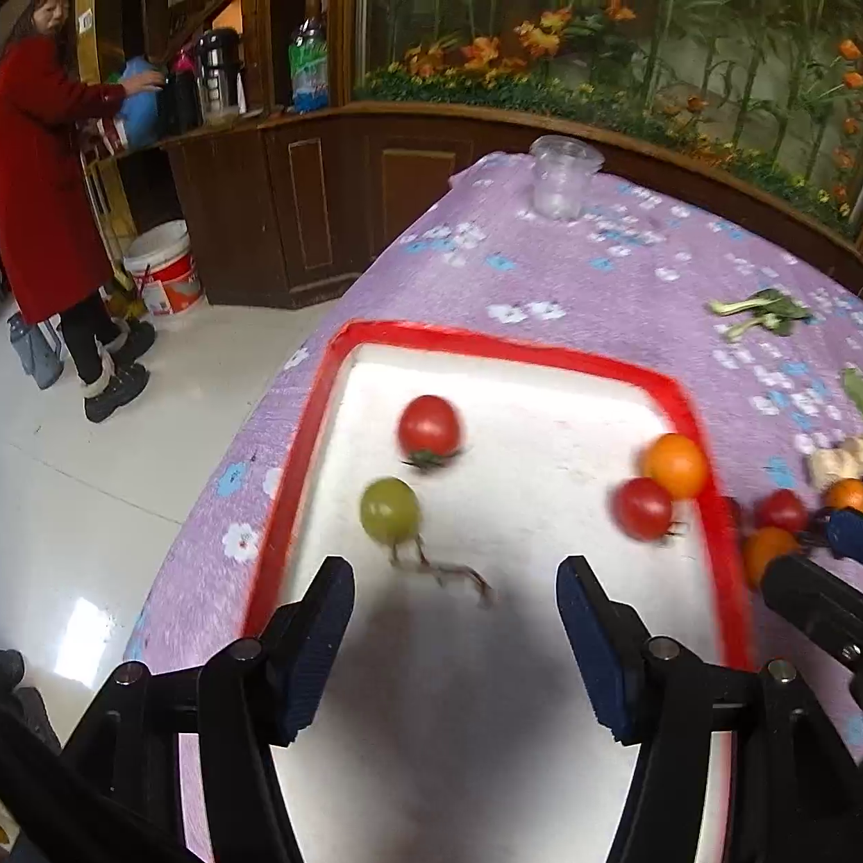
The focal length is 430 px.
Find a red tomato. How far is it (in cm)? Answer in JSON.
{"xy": [643, 505], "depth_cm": 18.4}
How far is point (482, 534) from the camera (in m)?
0.19
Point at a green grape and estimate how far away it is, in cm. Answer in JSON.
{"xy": [389, 505], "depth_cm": 16.8}
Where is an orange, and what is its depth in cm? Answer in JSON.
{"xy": [674, 462], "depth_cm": 19.5}
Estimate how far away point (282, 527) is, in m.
0.16
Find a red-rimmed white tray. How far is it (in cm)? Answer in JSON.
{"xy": [454, 766], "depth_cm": 13.2}
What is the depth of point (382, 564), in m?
0.18
